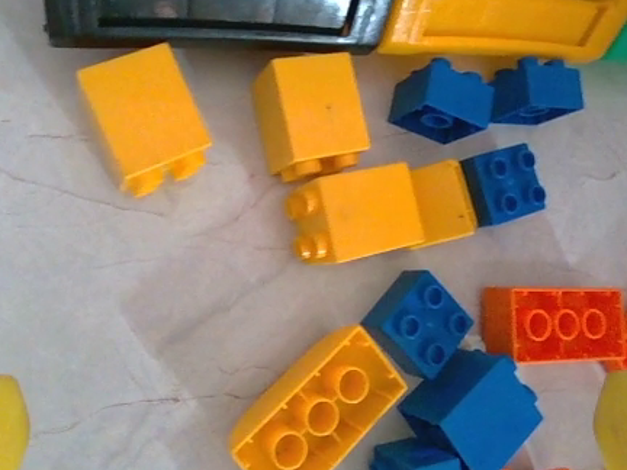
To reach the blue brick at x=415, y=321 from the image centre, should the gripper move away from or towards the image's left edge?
Away from

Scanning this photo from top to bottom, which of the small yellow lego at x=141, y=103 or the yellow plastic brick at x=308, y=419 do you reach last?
The yellow plastic brick

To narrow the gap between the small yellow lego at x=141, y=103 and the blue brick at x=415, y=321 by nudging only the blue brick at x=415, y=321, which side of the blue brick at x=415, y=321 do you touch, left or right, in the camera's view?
Right

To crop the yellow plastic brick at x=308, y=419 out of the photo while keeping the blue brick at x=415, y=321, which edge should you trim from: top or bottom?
Bottom

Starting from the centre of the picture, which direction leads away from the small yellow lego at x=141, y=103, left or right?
Right

